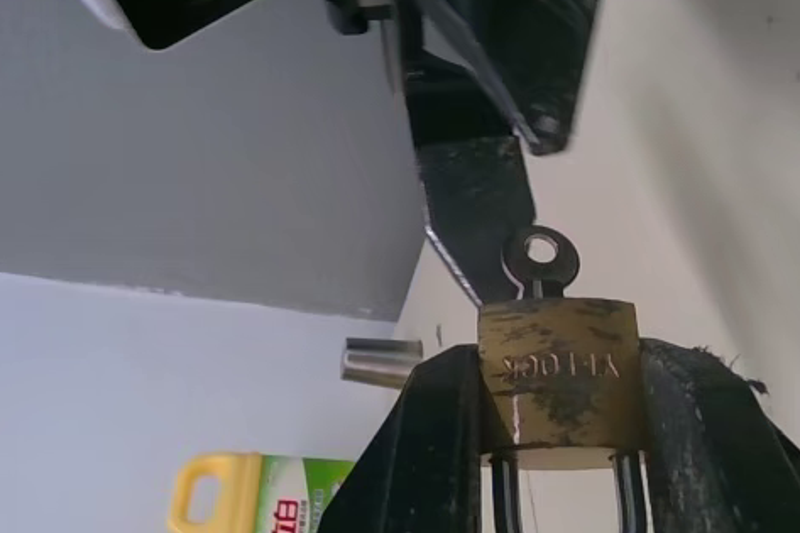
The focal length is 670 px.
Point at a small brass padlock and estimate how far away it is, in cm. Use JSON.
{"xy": [560, 357], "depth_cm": 9.3}
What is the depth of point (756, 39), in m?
0.224
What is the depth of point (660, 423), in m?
0.085
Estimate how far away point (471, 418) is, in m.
0.078
